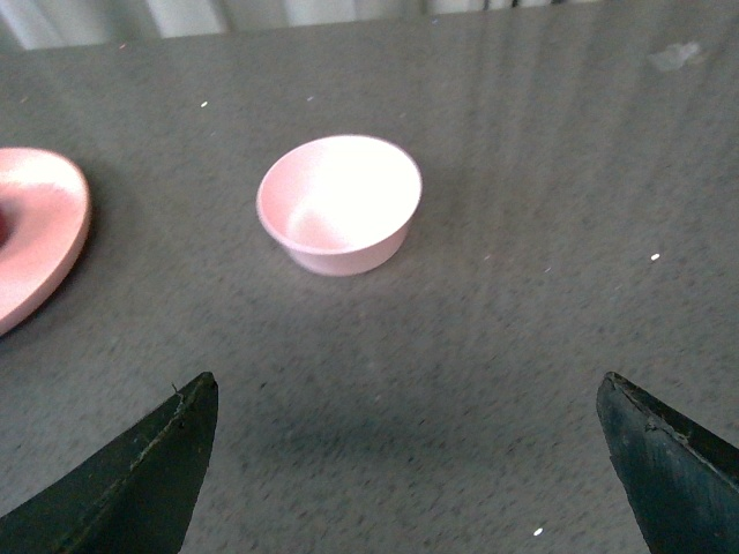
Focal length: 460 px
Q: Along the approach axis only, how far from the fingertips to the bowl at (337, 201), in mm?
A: about 295 mm
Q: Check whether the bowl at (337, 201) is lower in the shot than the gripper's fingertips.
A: no
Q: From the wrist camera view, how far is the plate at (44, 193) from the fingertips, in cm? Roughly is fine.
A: about 45 cm
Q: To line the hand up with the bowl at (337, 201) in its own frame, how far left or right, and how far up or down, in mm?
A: left: 36 mm, down: 66 mm
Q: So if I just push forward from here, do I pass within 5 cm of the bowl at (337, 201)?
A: no
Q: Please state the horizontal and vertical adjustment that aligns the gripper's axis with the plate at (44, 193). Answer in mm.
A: left: 304 mm, down: 67 mm
